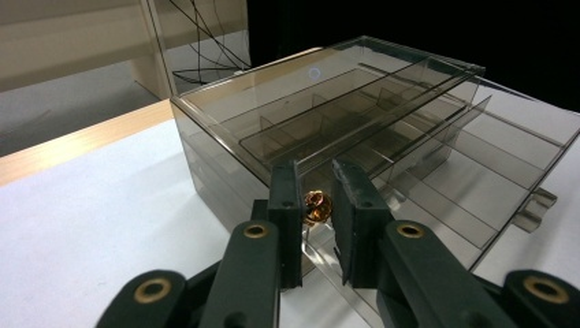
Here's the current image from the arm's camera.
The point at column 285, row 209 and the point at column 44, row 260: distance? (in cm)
Approximately 26.1 centimeters.
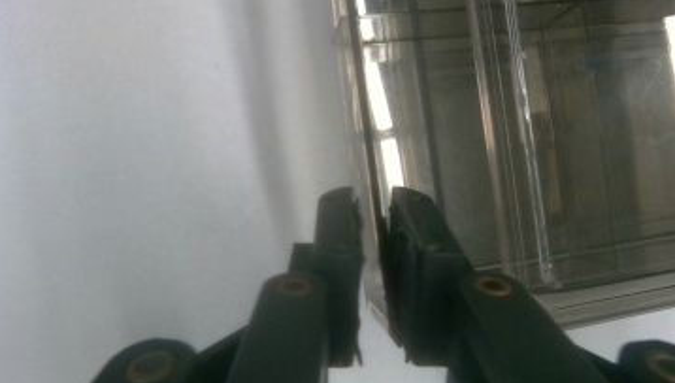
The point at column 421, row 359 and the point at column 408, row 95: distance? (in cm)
Approximately 14.0 centimeters.
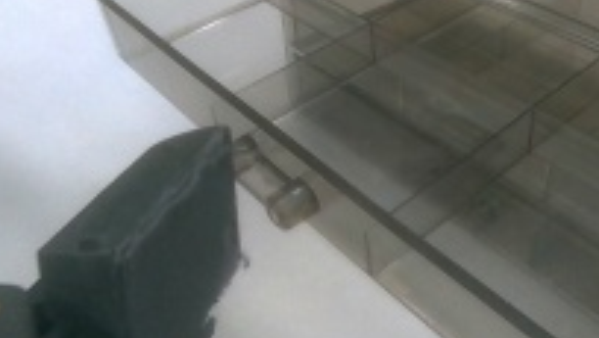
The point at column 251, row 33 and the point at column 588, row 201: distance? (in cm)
Approximately 16.5 centimeters.
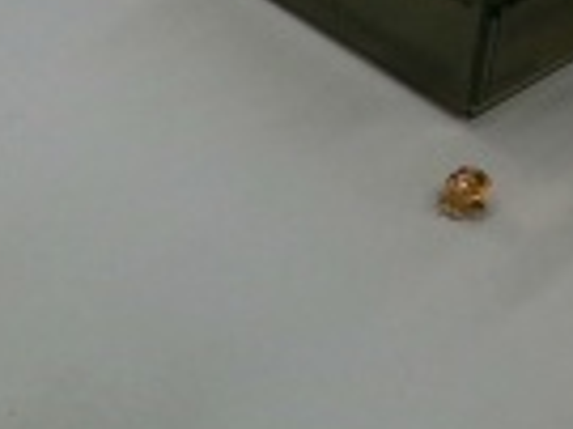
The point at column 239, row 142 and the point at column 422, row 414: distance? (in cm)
Approximately 10.4 centimeters.
